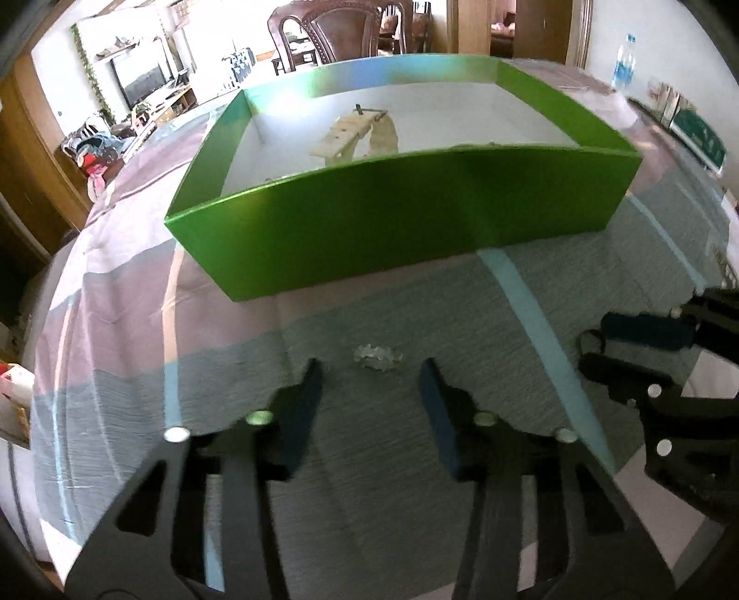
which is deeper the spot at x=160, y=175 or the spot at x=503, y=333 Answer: The spot at x=160, y=175.
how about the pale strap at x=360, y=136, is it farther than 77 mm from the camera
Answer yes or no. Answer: Yes.
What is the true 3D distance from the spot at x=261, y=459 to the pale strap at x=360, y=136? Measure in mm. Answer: 159 mm.
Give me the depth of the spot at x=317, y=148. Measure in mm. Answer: 141 mm.
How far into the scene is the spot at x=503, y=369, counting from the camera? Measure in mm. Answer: 124 mm.
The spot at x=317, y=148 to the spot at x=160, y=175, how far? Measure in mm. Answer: 299 mm.
